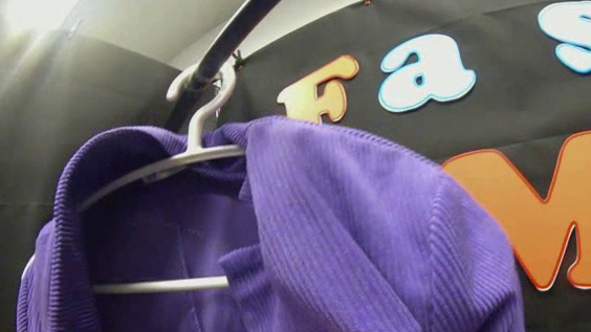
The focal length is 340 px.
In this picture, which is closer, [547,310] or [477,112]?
[547,310]

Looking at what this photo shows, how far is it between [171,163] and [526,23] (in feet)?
2.845

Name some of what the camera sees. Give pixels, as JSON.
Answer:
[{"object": "white hanger", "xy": [197, 134]}]

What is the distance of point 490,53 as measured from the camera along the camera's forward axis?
67.2 cm

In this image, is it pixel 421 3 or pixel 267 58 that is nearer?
pixel 421 3

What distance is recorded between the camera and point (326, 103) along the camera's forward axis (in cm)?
93.3

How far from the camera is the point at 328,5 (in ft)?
4.226

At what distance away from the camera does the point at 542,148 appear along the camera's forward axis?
52.4 centimetres

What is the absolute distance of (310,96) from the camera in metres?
0.977

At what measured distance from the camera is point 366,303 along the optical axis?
4.61 inches

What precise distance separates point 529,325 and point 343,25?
1.098 metres

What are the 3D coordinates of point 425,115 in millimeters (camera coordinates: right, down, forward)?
(296, -143, 733)

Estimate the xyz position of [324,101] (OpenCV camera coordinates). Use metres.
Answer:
(0.075, -0.212, 0.940)

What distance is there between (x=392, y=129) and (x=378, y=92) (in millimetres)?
137

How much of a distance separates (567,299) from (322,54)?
3.306 feet

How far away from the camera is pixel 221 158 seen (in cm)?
25.9

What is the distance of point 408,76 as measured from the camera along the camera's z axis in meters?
0.808

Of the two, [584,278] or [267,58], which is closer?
[584,278]
